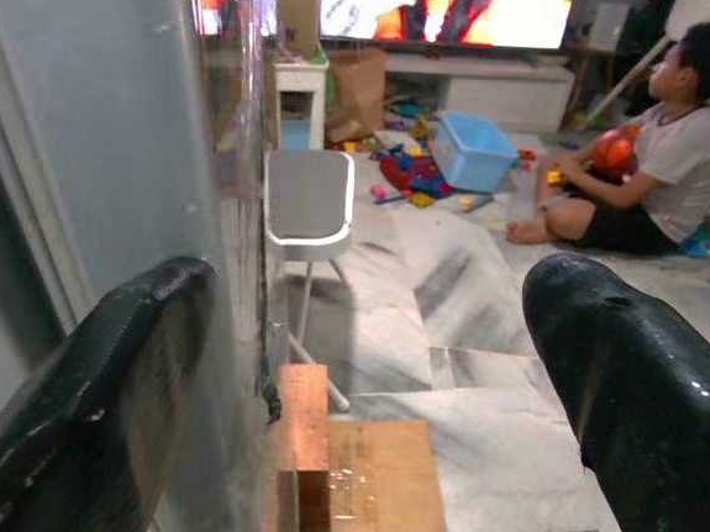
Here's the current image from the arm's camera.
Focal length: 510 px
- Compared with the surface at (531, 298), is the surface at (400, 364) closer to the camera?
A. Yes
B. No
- B
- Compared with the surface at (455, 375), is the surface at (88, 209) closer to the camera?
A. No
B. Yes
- B
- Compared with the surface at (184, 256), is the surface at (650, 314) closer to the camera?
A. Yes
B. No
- A
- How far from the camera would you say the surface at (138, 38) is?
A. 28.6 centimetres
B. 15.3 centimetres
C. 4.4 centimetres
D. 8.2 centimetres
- D
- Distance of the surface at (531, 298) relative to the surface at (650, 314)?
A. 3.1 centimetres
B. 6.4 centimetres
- A
